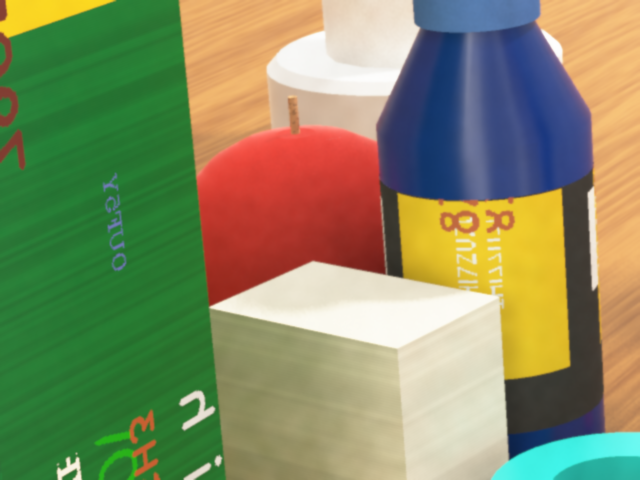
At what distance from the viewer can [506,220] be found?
0.54 m

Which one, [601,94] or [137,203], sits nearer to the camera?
[137,203]

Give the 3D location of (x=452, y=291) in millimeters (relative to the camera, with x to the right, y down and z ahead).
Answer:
(31, 12, 538)

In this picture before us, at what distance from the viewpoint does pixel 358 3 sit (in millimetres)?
830

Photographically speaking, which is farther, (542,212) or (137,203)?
(542,212)

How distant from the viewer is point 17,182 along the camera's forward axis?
1.239 feet

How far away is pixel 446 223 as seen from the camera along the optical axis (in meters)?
0.54

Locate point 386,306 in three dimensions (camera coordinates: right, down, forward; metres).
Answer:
(0.015, 0.015, 0.532)

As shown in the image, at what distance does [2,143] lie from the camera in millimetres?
373

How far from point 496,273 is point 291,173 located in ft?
0.29

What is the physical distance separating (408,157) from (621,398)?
108 millimetres

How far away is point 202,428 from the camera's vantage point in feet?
1.40

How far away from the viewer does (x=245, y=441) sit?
1.789 feet

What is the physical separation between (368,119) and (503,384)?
29.0 cm

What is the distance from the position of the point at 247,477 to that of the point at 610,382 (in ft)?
0.40

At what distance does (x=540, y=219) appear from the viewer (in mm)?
541

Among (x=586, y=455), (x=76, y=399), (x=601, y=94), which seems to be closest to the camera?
(x=76, y=399)

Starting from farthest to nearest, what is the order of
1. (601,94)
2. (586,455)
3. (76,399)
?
(601,94) → (586,455) → (76,399)

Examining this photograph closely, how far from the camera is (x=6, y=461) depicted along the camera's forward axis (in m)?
0.38

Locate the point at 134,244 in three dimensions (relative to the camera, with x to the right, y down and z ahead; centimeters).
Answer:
(-3.2, 0.1, 40.5)

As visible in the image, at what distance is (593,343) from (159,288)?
0.586 ft

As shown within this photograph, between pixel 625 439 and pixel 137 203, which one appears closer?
pixel 137 203

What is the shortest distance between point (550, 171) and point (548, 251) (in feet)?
0.06
